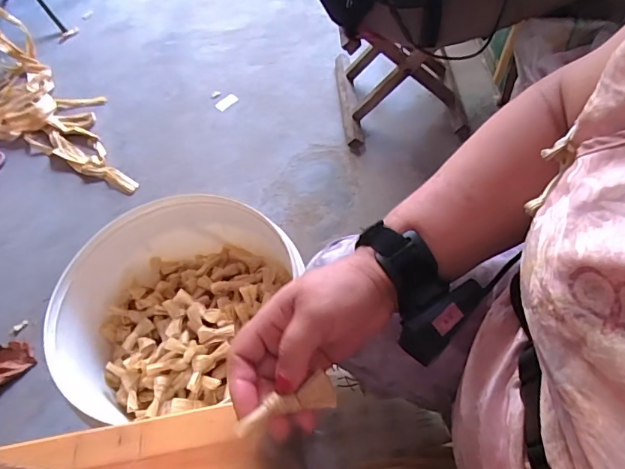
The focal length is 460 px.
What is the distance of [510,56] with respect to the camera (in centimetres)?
102.3

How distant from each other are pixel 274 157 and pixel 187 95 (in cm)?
33.6

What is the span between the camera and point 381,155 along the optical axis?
41.74 inches

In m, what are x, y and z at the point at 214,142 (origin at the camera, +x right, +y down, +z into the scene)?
(-0.234, -0.220, 1.131)

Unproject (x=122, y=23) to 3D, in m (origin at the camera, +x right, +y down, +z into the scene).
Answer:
(-0.558, -0.621, 1.405)

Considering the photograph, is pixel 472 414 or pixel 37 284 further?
pixel 37 284

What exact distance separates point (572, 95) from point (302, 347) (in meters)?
0.264

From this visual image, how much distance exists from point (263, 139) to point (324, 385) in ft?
2.933

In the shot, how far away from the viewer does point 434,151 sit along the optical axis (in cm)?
105.1

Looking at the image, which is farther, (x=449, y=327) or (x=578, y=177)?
(x=449, y=327)

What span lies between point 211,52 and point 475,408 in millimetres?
1211

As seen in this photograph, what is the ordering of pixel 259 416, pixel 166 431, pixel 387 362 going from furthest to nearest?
pixel 387 362, pixel 166 431, pixel 259 416

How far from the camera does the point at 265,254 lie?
0.654 metres

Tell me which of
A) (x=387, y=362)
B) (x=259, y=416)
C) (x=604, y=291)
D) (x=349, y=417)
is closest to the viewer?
(x=604, y=291)

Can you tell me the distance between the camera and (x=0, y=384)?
835 millimetres

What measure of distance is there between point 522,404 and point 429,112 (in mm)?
901

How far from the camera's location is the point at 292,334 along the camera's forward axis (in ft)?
0.984

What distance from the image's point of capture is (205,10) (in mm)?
1376

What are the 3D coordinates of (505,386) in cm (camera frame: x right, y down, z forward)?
(13.8, 10.9, 31.6)

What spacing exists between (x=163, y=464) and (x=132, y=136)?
3.184 ft

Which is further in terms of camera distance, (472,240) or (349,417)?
(349,417)

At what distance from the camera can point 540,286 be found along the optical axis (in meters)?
0.243

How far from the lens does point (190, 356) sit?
559 mm
